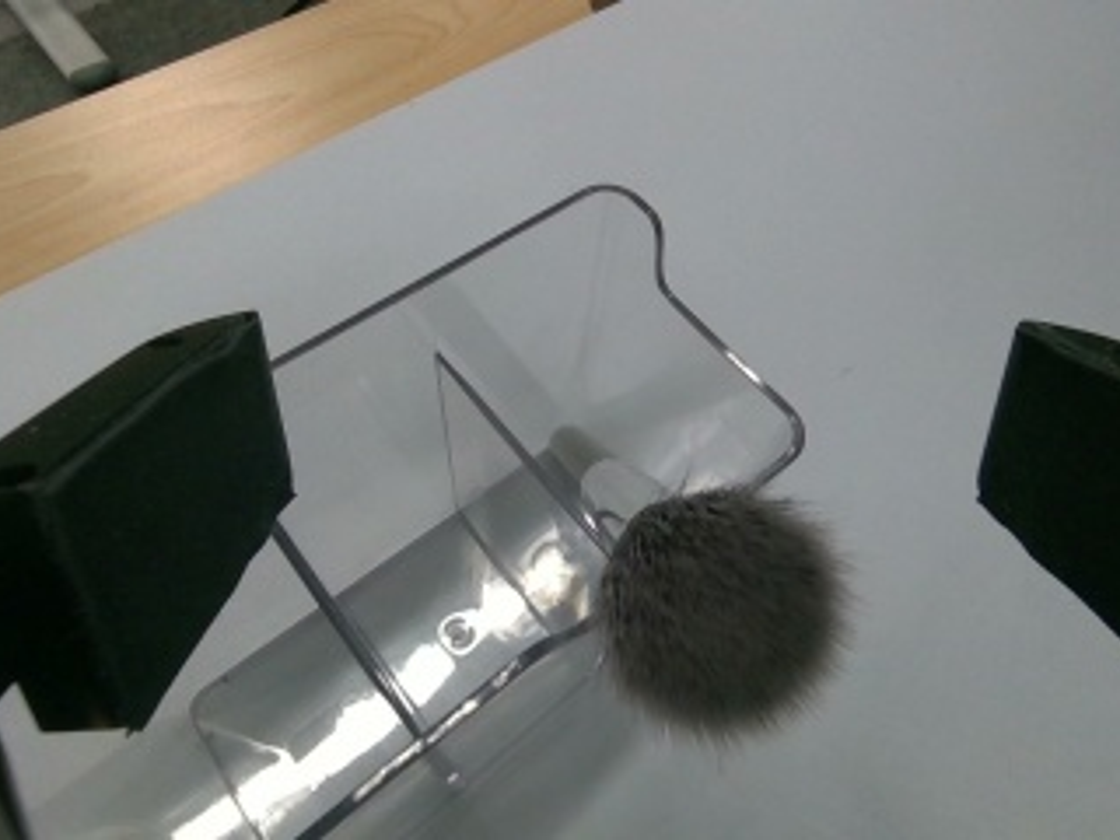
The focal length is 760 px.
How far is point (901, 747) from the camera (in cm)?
19.6
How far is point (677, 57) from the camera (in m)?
0.324
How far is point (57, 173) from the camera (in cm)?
28.9
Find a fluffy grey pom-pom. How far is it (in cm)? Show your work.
Position in the image: (722, 596)
Edges: (607, 637), (844, 590)
Span in pixels = √((844 - 607)² + (637 - 590)²) = 242 px
Actual span ≈ 2.5 cm
Distance = focal length × actual span / span in pixels = 760 × 2.5 / 242 = 7.9 cm
